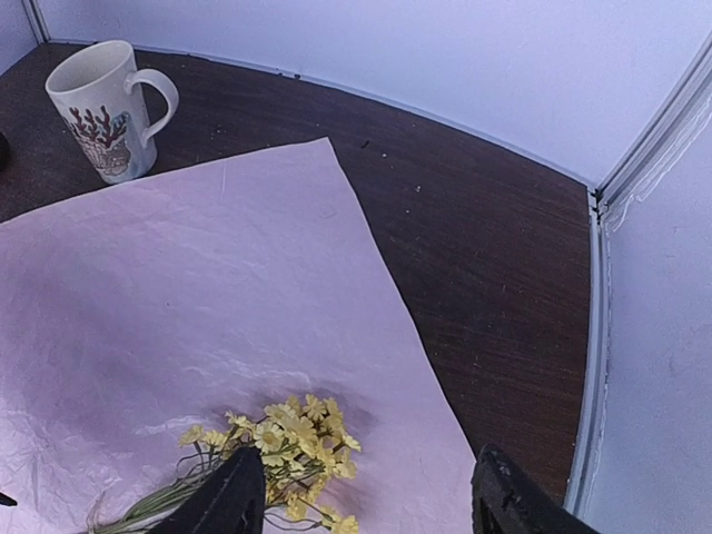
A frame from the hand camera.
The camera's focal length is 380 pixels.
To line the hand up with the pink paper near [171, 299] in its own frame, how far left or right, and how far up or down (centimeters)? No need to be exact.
left: 17 centimetres, then down: 6 centimetres
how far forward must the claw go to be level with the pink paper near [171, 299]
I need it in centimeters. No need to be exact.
20 centimetres
